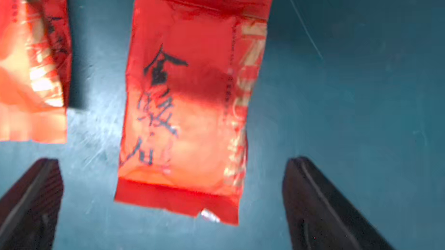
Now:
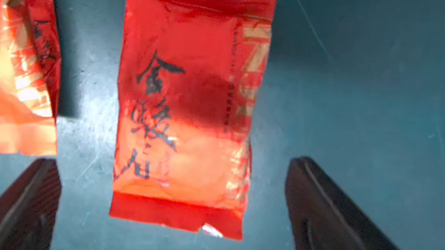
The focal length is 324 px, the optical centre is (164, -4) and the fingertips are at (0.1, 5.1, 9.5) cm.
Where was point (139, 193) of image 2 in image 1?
[143, 179]
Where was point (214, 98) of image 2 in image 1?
[214, 90]
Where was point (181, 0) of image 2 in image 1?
[185, 0]
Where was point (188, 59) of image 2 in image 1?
[191, 53]
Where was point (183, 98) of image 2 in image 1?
[186, 89]
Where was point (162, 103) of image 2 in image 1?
[167, 94]
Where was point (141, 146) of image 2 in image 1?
[146, 133]
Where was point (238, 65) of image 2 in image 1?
[236, 60]
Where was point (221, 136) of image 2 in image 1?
[219, 125]
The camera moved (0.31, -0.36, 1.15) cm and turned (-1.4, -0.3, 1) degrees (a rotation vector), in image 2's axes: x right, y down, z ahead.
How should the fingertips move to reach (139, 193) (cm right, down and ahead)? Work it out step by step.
Match in image 1: (143, 179)
Lens distortion: small
Without the rotation = (143, 179) rotated by (1.4, 0.3, -1) degrees = (148, 169)
Shift in y = 169 − 193 = -24 px
Pixels from centre = 169 − (-4) = 173 px
Depth = (focal length × move down − pixels from centre × move ahead) ÷ shift = (324 × (-0.36) − 173 × 1.15) ÷ (-24) = (-116.64 − 198.95) ÷ (-24) = -315.59 ÷ (-24) = 13.1 cm
Right of the camera ≈ -1.0 cm
Down from the camera ≈ 7.4 cm
Offset = (right, down, depth) − fingertips = (-1.0, 7.4, 13.1) − (0.1, 5.1, 9.5) = (-1.1, 2.3, 3.6) cm
Between the fingers? no
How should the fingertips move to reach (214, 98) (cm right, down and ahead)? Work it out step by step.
Match in image 1: (214, 90)
Lens distortion: small
Without the rotation = (214, 90) rotated by (1.4, 0.3, -1) degrees = (217, 81)
Shift in y = 81 − 98 = -17 px
Pixels from centre = 81 − (-4) = 85 px
Depth = (focal length × move down − pixels from centre × move ahead) ÷ shift = (324 × (-0.36) − 85 × 1.15) ÷ (-17) = (-116.64 − 97.75) ÷ (-17) = -214.39 ÷ (-17) = 12.6 cm
Right of the camera ≈ 2.0 cm
Down from the camera ≈ 3.7 cm
Offset = (right, down, depth) − fingertips = (2.0, 3.7, 12.6) − (0.1, 5.1, 9.5) = (1.9, -1.4, 3.1) cm
Between the fingers? no
